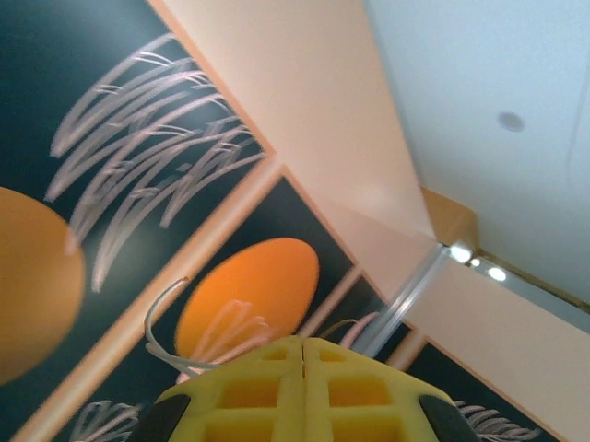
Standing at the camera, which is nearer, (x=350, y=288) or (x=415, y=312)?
(x=350, y=288)

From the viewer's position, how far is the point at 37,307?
353 mm

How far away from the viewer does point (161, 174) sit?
37.5 cm

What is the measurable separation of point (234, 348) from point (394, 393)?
564mm

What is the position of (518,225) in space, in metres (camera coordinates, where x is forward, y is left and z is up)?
(2.631, -1.639, -0.015)

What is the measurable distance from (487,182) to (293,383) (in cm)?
278.6

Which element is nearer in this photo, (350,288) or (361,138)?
(361,138)

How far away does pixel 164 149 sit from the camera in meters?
0.365

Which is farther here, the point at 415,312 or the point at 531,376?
the point at 415,312

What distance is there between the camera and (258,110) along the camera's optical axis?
41.4 cm

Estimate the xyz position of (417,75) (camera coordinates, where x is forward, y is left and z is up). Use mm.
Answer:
(2106, -720, 861)

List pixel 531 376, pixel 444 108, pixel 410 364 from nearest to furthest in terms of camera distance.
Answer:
pixel 531 376, pixel 410 364, pixel 444 108

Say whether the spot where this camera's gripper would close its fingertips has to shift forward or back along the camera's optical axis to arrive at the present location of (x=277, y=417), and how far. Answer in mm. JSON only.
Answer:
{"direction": "back", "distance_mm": 36}

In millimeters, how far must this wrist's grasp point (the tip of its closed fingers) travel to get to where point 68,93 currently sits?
303

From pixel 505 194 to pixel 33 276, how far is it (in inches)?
106.71

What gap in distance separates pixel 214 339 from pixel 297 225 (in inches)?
8.37

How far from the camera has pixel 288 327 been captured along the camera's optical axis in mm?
664

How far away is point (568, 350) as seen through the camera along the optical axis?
73.0 centimetres

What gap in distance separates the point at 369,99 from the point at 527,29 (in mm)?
1386

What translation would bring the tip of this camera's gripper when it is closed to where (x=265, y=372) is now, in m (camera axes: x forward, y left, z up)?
(-0.022, 0.007, 0.004)

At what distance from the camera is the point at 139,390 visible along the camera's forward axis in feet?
1.629

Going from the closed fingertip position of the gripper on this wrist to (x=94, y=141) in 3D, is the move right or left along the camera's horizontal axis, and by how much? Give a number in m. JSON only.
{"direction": "left", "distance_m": 0.177}

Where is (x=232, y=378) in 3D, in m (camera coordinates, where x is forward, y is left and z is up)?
(0.071, 0.012, -0.030)

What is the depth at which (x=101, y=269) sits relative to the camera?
0.379 metres

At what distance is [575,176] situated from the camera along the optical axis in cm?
189.5

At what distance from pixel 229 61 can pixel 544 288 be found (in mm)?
3650

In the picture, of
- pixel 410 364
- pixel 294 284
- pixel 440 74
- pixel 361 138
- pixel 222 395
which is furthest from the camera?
pixel 440 74
